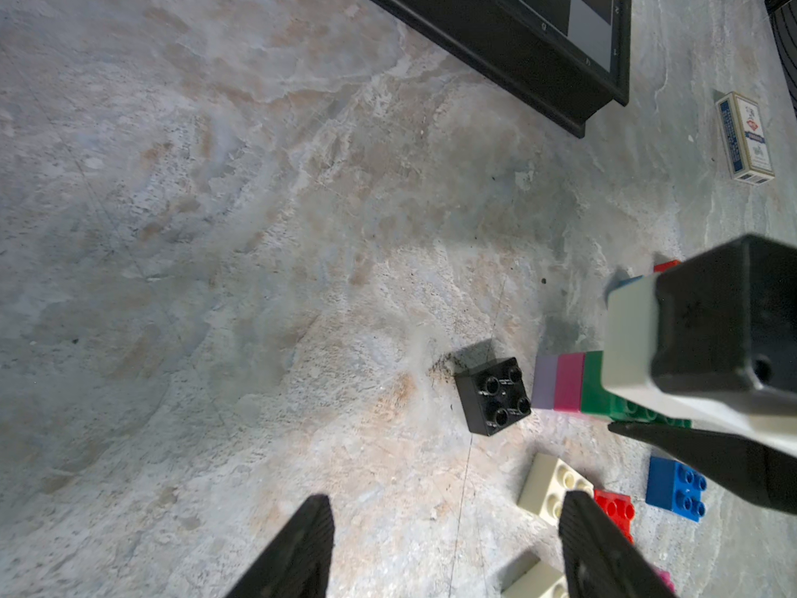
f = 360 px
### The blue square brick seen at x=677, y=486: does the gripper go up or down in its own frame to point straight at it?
Down.

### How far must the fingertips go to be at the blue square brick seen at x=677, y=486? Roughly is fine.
Roughly 235 mm.

